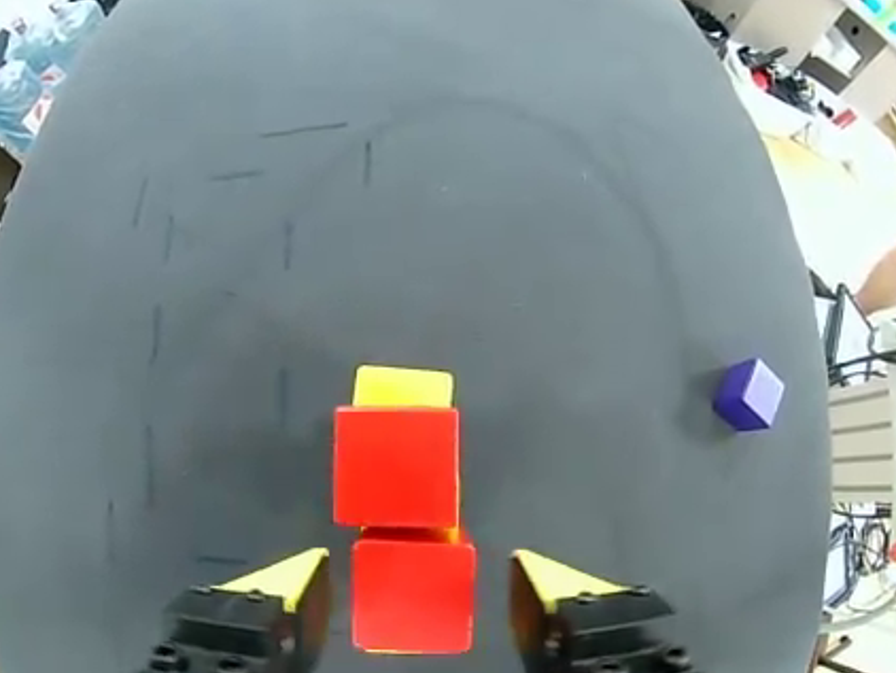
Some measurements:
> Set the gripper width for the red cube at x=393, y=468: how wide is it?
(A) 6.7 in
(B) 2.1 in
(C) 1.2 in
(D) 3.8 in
(C)
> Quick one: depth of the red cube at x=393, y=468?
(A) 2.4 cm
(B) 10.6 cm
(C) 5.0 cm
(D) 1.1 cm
(B)
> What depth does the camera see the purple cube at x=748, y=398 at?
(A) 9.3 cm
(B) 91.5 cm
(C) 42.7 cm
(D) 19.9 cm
(D)
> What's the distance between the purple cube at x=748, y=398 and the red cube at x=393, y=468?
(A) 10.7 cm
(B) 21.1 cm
(B)
